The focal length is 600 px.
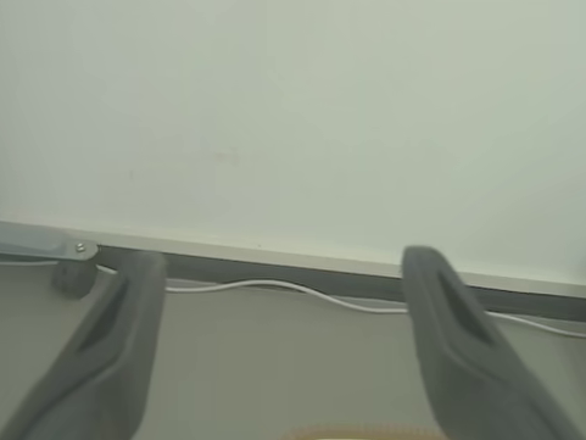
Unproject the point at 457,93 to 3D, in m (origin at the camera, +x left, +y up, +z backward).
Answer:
(-0.202, 0.154, -0.719)

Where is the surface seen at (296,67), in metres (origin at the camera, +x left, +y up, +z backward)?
(-0.006, 0.183, -0.711)

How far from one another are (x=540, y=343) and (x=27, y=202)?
74.3 cm

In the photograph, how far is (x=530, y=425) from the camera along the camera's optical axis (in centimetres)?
6.8

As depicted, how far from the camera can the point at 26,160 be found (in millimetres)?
806

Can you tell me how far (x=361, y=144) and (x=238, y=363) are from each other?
317 millimetres

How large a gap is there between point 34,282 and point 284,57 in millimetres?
474

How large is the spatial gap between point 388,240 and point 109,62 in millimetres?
444

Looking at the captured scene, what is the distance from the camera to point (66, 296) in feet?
2.715

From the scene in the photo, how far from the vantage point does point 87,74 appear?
729 millimetres

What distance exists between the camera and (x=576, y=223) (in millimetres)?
820

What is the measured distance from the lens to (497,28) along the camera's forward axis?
669 millimetres

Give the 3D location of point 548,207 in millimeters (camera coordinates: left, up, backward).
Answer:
(-349, 16, -808)

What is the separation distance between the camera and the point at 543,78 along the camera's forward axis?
701 mm

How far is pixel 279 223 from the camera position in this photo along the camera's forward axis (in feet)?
2.780

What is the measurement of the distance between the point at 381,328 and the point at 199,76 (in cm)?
41.6

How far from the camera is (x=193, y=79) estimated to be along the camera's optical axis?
726 mm

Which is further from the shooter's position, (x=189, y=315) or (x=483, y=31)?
(x=189, y=315)

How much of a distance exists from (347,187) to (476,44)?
24.6 cm
